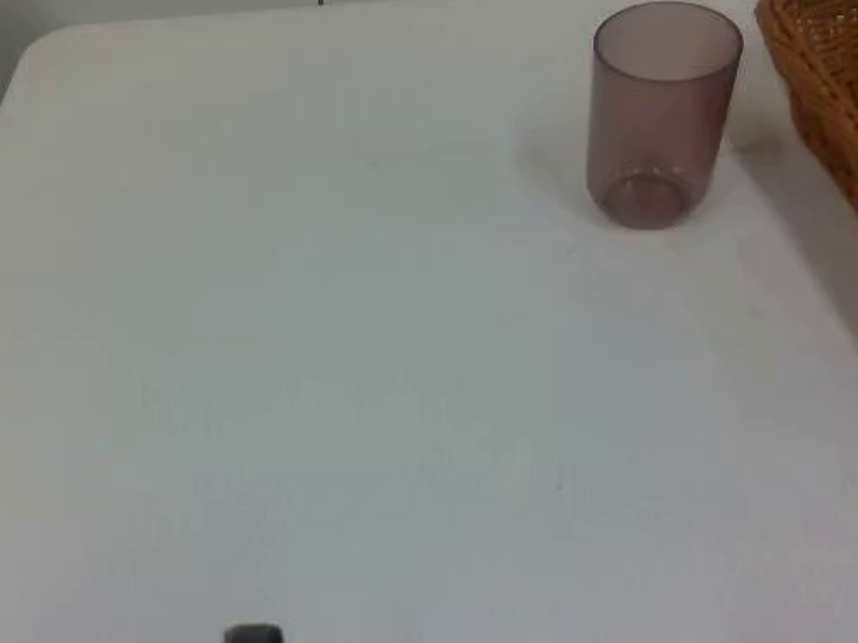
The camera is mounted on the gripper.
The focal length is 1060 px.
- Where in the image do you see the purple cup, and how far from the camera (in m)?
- (663, 113), 0.51 m
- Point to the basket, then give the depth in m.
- (815, 64), 0.53 m
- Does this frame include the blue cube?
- No.
